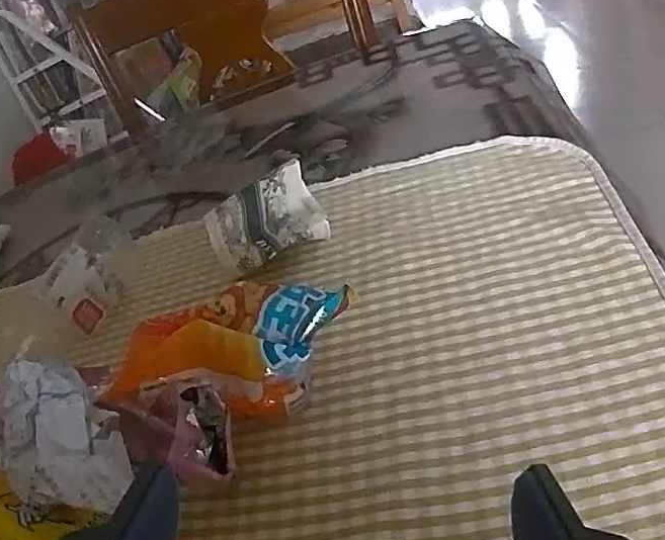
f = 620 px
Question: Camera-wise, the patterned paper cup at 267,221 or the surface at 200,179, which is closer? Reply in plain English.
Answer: Of the patterned paper cup at 267,221 and the surface at 200,179, the lower depth value goes to the patterned paper cup at 267,221.

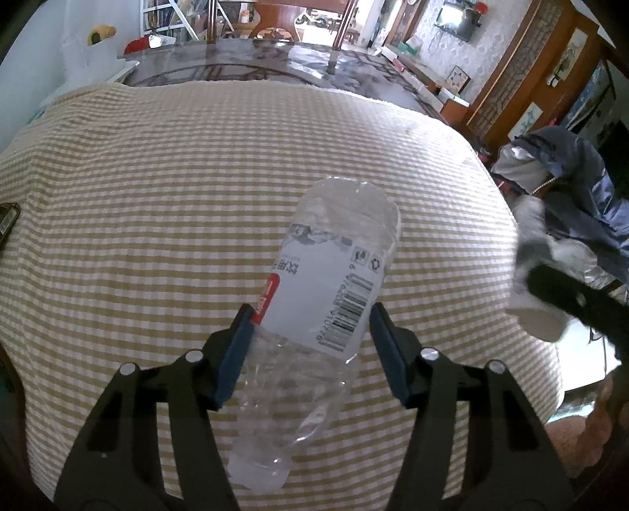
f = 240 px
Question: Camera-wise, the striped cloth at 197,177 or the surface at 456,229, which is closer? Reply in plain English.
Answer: Of the striped cloth at 197,177 and the surface at 456,229, the lower depth value goes to the striped cloth at 197,177.

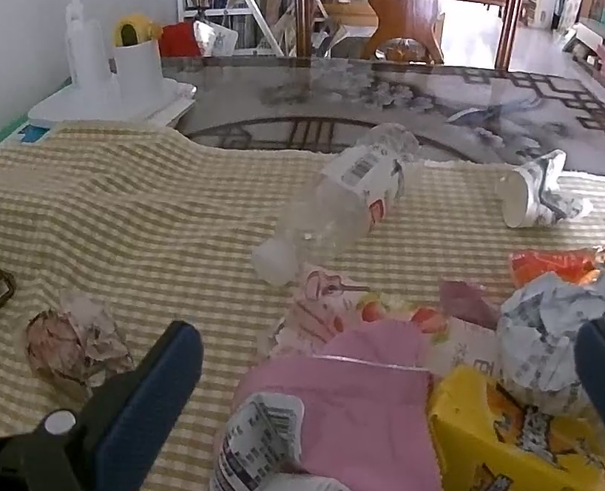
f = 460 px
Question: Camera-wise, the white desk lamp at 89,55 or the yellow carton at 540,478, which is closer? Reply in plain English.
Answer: Of the white desk lamp at 89,55 and the yellow carton at 540,478, the lower depth value goes to the yellow carton.

